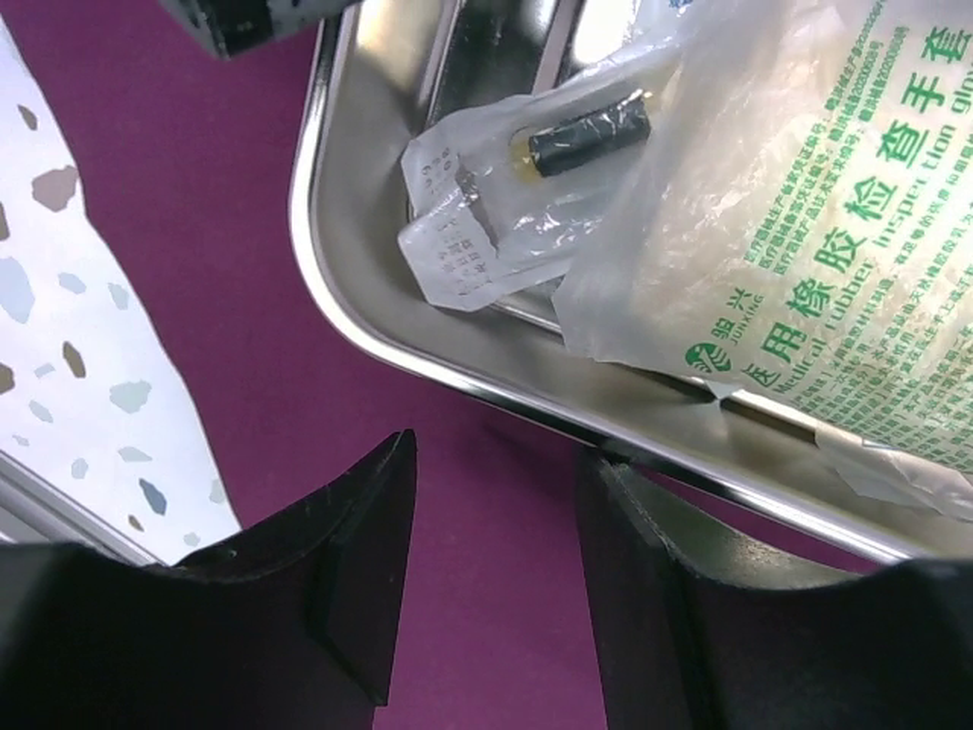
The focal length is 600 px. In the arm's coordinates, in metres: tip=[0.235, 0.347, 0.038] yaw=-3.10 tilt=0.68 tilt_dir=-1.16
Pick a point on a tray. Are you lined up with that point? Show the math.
Tray: pixel (358, 291)
Where the gripper would land if it went straight down: (522, 410)
Error right in the image ≈ -0.030 m
Error up in the image ≈ 0.038 m
Image right, in the arm's axes = (cos(yaw), sin(yaw)) = (cos(-3.10), sin(-3.10)) = (-0.999, -0.042)
Image up, in the arm's axes = (-sin(yaw), cos(yaw)) = (0.042, -0.999)
Move = error right × image right + error up × image up = -0.030 × (-0.999, -0.042) + 0.038 × (0.042, -0.999) = (0.032, -0.037) m
New position = tip + move = (0.235, 0.347) + (0.032, -0.037) = (0.267, 0.310) m
Length of the move = √(0.032² + (-0.037)²) = 0.049 m
Lined up (within 0.02 m)? 0.049 ≥ 0.02, so no
